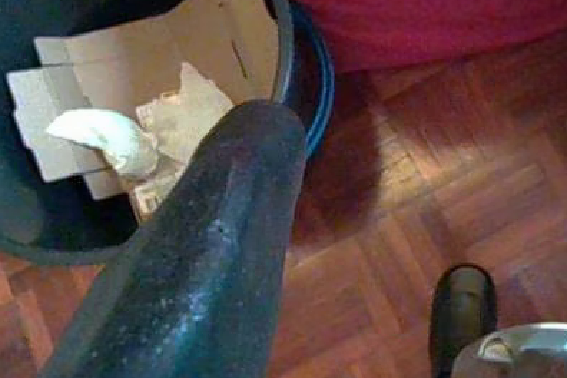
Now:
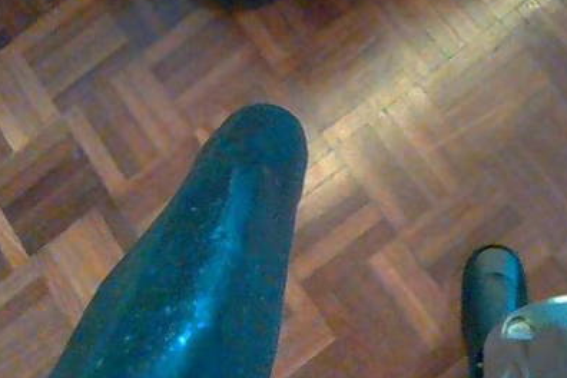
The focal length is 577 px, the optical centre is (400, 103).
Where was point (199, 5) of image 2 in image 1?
hidden
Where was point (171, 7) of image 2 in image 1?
hidden
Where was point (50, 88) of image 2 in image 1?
[10, 264]
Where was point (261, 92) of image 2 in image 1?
hidden
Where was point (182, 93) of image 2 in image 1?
hidden
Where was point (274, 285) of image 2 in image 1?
on the gripper
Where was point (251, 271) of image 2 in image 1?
on the gripper
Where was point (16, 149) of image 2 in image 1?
out of view
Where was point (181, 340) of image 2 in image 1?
on the gripper
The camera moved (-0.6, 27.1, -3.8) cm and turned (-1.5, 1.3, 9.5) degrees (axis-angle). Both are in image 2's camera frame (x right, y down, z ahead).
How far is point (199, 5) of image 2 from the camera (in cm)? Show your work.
In image 1: hidden, so can't triangulate
Depth ≈ 72.1 cm
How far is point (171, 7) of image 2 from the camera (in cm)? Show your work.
In image 1: hidden, so can't triangulate
Depth ≈ 72.6 cm
